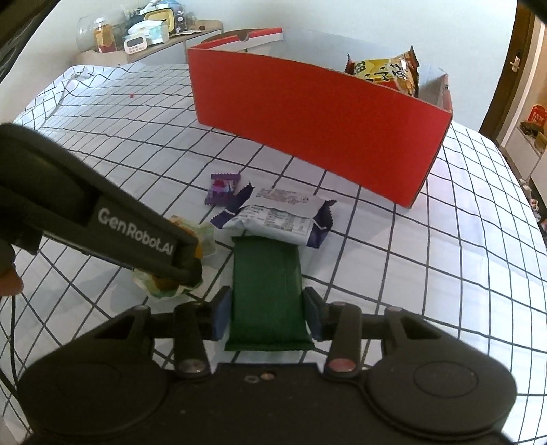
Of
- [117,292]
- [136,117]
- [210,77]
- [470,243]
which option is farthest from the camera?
[136,117]

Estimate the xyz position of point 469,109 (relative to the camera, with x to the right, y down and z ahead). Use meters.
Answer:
(0.895, -0.552, 0.761)

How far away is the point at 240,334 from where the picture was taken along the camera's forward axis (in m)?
0.129

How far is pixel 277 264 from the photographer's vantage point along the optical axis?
0.517 feet

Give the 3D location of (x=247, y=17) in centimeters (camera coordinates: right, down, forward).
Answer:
(-9.6, -95.5, 82.5)

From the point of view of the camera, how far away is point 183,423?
38mm

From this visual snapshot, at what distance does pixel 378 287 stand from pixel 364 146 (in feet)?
0.382

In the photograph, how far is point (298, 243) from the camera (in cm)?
15.8

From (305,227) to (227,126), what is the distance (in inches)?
7.26

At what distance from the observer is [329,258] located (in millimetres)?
186

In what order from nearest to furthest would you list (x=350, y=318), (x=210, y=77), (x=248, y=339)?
(x=350, y=318) < (x=248, y=339) < (x=210, y=77)

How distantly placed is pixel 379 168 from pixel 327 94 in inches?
3.08

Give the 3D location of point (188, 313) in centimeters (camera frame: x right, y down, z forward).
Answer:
(-2.8, 2.9, 8.4)

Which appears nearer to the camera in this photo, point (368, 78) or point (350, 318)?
point (350, 318)

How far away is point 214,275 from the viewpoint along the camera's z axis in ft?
0.579

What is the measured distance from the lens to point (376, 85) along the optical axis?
14.8 cm

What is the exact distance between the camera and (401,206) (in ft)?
0.718

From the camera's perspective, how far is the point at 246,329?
0.426 feet

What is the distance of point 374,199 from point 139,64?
705 mm

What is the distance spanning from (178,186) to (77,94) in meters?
0.596

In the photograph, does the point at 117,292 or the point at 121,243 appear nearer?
the point at 121,243

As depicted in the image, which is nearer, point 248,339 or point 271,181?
point 248,339

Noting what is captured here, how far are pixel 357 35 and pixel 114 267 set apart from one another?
1.122m
